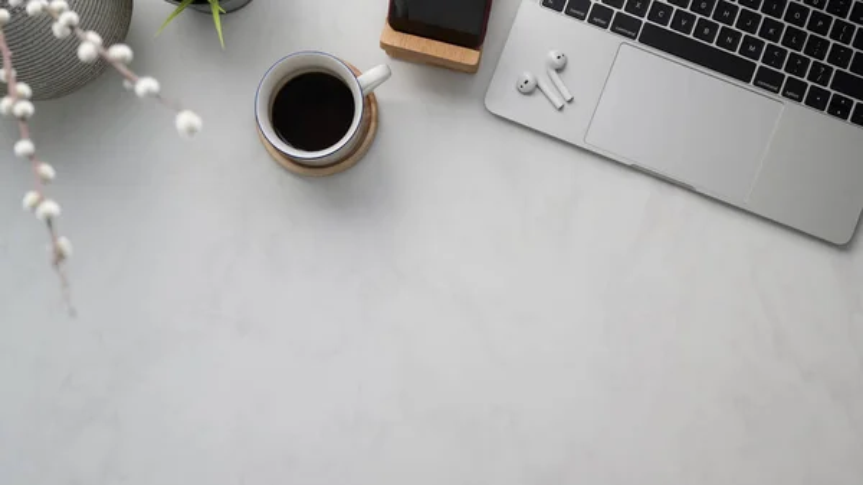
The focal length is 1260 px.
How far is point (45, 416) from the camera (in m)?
0.996
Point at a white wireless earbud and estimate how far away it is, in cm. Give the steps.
Pixel: (555, 69)
Opposite edges: (553, 51), (567, 101)
Size in the image = √((567 - 553)² + (101 - 51)²) = 52 px
True size ≈ 4.1 cm
Distance = focal length · true size / size in the image = 1260 · 4.1 / 52 = 99.3 cm
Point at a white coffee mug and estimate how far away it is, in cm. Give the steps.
Pixel: (332, 69)
Opposite edges: (255, 115), (389, 78)
Size in the image = √((389 - 255)² + (115 - 78)²) = 139 px
True size ≈ 10.3 cm
Distance = focal length · true size / size in the image = 1260 · 10.3 / 139 = 93.4 cm
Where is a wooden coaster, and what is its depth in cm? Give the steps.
Pixel: (341, 163)
Opposite edges: (285, 167), (377, 123)
Size in the image = √((377 - 285)² + (167 - 123)²) = 102 px
True size ≈ 7.9 cm
Distance = focal length · true size / size in the image = 1260 · 7.9 / 102 = 97.6 cm
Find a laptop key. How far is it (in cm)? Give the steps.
Pixel: (698, 52)
Opposite edges: (642, 32), (754, 72)
Size in the image = √((754 - 642)² + (72 - 32)²) = 119 px
True size ≈ 9.3 cm
Distance = focal length · true size / size in the image = 1260 · 9.3 / 119 = 98.5 cm
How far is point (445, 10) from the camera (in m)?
0.948
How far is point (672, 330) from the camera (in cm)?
100.2
